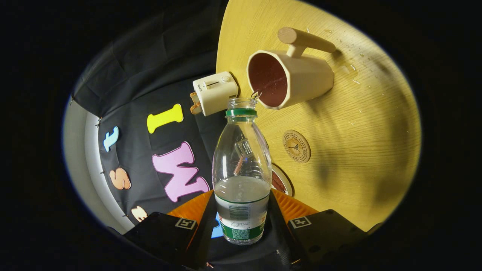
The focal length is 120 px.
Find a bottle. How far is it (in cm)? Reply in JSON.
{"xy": [241, 169], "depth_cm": 10.4}
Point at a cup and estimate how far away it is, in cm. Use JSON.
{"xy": [289, 78], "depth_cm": 9.1}
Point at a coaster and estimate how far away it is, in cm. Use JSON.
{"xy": [297, 145], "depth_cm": 29.2}
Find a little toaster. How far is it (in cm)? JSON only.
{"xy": [213, 92], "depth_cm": 39.1}
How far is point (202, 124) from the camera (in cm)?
70.4
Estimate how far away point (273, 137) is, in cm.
40.0
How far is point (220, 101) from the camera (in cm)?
45.1
